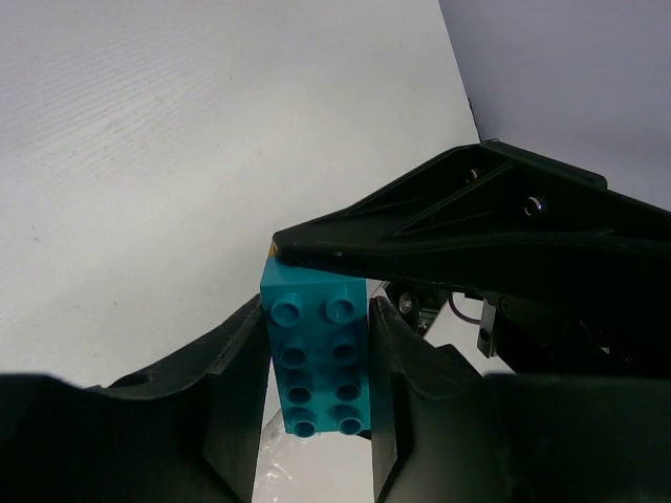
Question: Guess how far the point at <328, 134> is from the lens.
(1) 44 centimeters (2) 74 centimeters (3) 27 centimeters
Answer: 1

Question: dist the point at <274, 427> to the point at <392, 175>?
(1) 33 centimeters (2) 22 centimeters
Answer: 1

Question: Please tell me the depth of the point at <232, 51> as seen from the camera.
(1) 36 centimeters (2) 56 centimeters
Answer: 1

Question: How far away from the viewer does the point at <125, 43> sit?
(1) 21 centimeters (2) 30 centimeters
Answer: 2

